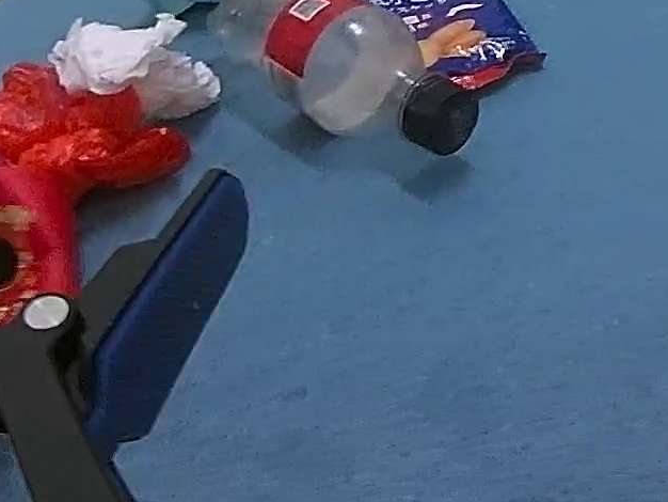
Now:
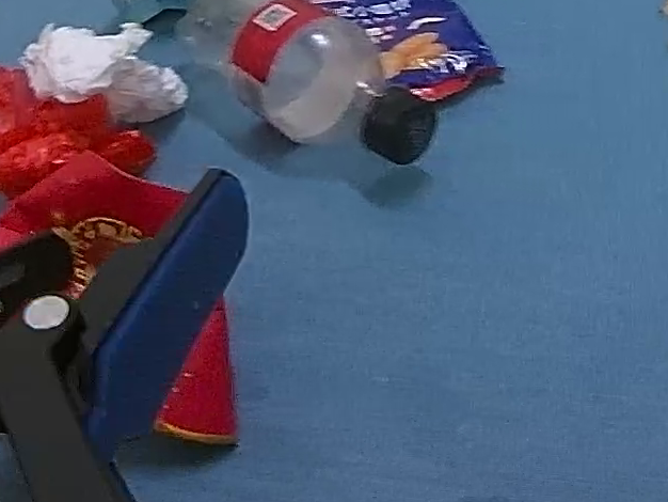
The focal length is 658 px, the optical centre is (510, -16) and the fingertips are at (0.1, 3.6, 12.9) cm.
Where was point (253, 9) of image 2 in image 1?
out of view
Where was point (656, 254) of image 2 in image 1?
out of view
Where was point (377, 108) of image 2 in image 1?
[416, 98]
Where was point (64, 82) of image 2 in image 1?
[98, 74]
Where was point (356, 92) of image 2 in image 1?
[395, 82]
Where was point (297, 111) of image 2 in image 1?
[334, 103]
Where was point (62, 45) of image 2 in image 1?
[93, 39]
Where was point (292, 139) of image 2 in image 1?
[330, 132]
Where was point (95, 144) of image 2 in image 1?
[122, 142]
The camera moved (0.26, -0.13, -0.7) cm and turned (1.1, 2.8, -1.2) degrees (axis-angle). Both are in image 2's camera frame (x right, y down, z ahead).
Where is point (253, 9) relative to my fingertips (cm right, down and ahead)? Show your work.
Same point in image 1: out of view, so can't triangulate
Estimated depth: about 28.7 cm
Right of the camera: about -11.9 cm
Down from the camera: about 1.1 cm
From the fingertips = (right, down, depth) - fingertips = (-11.9, 1.1, 28.7) - (0.1, 3.6, 12.9) = (-12.0, -2.5, 15.8) cm
If I closed now, would that point be between the fingertips? no
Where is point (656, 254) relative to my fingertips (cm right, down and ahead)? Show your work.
Same point in image 1: out of view, so can't triangulate
Estimated depth: about 22.7 cm
Right of the camera: about 5.5 cm
Down from the camera: about 10.1 cm
From the fingertips = (right, down, depth) - fingertips = (5.5, 10.1, 22.7) - (0.1, 3.6, 12.9) = (5.4, 6.5, 9.8) cm
If I closed now, would that point be between the fingertips? no
